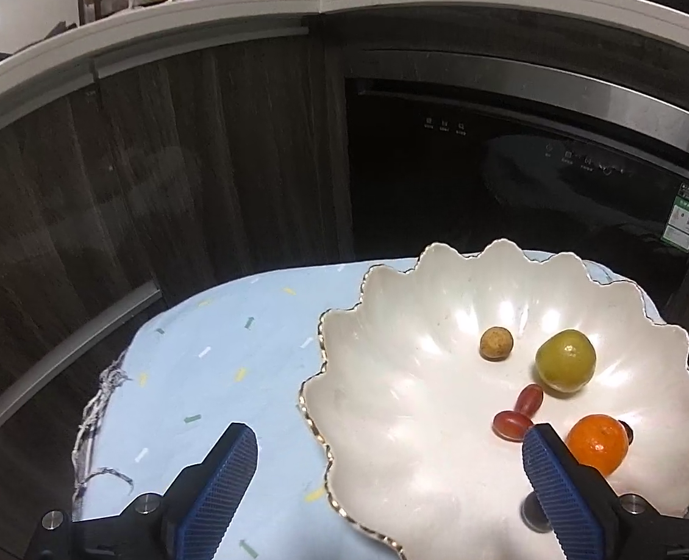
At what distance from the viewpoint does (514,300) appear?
0.301m

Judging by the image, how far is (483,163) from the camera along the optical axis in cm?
50.2

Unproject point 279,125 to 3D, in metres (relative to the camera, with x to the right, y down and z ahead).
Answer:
(-0.115, -0.264, 0.596)

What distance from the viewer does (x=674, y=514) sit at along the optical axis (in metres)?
0.112

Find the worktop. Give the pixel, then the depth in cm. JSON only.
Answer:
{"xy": [223, 351], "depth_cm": 32.3}

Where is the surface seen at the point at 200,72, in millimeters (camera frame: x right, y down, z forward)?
(-213, -301, 450)

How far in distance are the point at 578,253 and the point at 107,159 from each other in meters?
0.656

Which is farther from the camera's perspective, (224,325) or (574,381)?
(224,325)

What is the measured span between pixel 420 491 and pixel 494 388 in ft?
0.341

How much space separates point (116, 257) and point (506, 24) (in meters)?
0.609

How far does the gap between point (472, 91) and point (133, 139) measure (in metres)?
0.464

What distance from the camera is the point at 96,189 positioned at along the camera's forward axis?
40.7cm

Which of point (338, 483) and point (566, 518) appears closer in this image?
point (566, 518)

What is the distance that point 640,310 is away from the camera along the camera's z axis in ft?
0.767

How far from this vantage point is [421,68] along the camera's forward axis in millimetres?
490

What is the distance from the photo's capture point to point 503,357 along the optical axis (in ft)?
0.912

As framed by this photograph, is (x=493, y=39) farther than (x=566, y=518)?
Yes

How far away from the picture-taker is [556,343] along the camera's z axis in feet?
0.766
